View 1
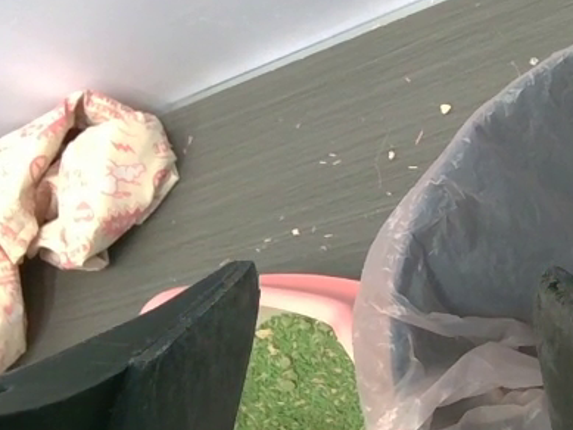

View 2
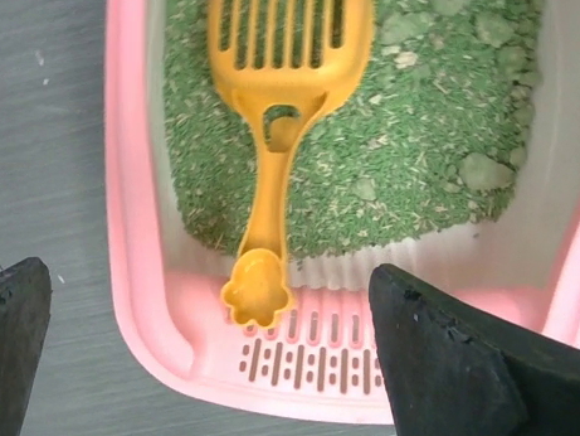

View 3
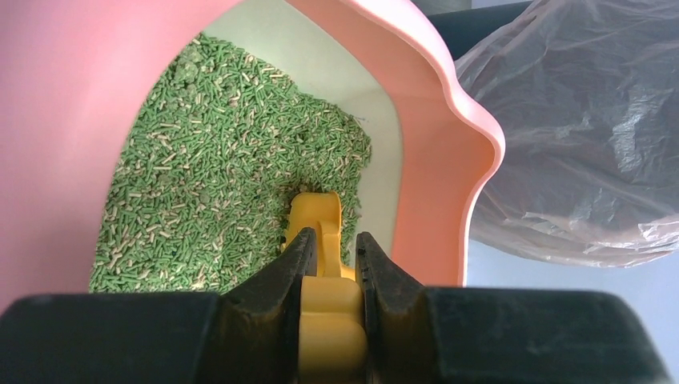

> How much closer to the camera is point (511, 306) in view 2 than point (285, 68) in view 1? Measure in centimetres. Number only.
41.4
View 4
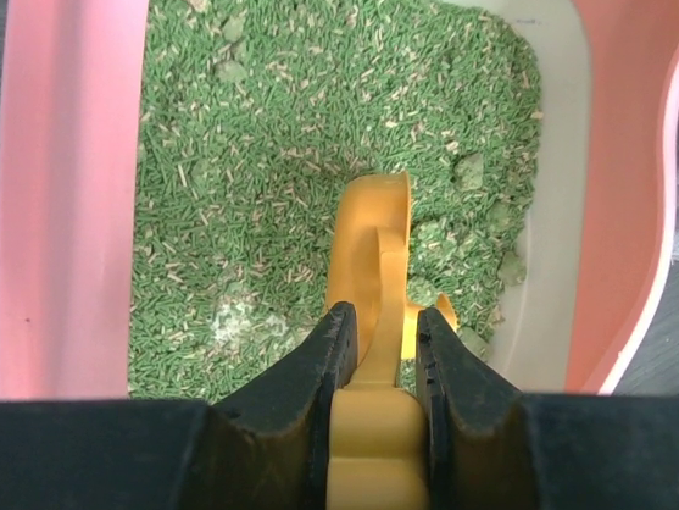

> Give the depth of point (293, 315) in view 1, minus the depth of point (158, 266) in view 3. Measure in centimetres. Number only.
39.8
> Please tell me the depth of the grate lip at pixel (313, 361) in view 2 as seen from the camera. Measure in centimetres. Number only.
32.0
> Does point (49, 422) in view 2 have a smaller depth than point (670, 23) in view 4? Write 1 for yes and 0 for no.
0
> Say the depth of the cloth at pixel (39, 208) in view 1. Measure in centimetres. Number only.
78.1
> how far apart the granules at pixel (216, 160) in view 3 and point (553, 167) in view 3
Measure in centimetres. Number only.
23.0
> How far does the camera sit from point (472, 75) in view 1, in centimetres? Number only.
57.7
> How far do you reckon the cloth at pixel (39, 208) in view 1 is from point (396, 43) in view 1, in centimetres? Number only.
44.4
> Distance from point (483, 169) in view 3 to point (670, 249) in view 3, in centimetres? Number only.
16.8
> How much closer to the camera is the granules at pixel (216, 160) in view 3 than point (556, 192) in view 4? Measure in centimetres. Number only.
9.9
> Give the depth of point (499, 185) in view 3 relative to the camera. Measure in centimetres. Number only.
26.8
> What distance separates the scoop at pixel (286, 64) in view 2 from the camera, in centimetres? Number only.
31.2
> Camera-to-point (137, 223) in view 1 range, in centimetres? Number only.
78.6
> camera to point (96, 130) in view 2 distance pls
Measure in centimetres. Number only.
38.6
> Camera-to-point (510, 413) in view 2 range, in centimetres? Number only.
8.3
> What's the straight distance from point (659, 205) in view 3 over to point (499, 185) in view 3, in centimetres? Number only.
9.5
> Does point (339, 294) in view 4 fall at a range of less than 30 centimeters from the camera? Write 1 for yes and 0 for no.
1
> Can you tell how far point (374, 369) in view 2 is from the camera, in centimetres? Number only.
32.2
